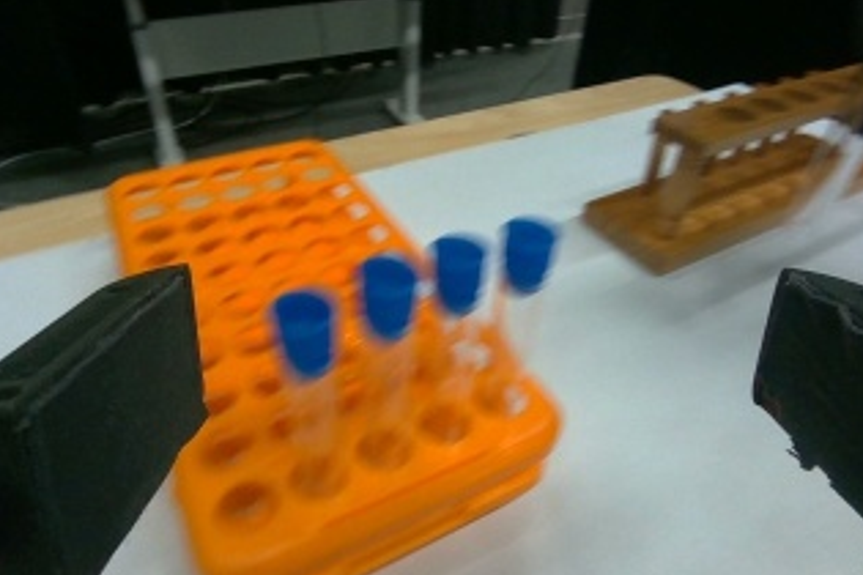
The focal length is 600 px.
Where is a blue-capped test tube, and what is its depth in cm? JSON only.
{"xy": [530, 234], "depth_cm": 17.1}
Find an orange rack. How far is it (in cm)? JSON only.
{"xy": [261, 214], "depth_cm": 30.6}
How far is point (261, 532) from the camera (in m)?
0.169
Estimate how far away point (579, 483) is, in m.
0.239
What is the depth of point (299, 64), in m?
2.211
